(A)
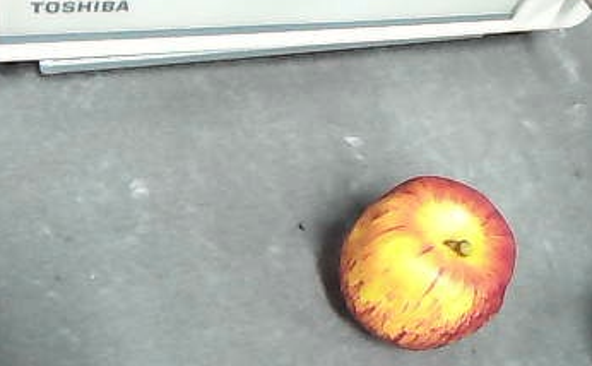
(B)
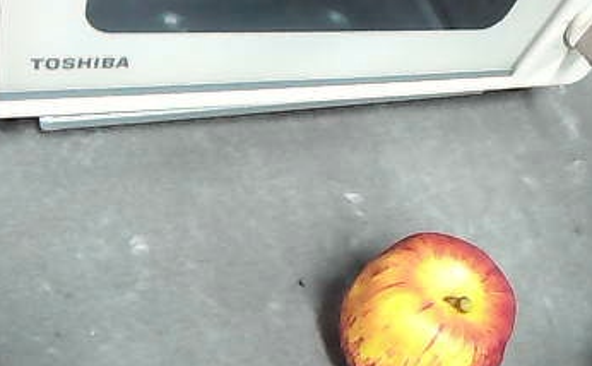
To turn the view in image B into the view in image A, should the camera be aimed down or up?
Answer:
down
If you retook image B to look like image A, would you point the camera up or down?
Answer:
down
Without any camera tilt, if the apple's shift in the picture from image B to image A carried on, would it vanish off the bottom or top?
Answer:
top
